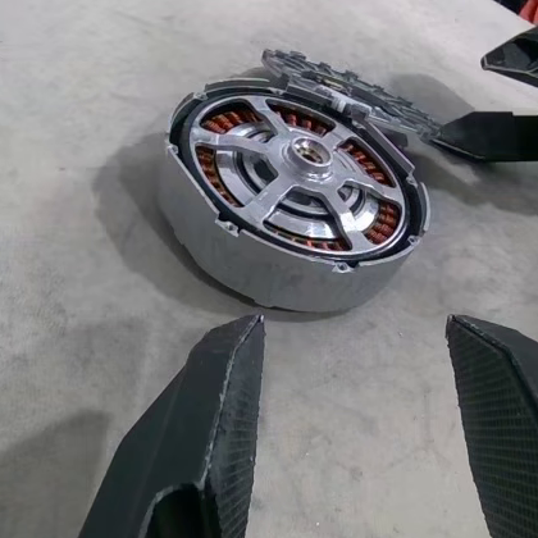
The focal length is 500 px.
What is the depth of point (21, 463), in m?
0.109
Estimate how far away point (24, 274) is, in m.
0.137
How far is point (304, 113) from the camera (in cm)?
20.2
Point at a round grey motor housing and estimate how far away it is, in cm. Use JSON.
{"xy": [290, 197], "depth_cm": 16.5}
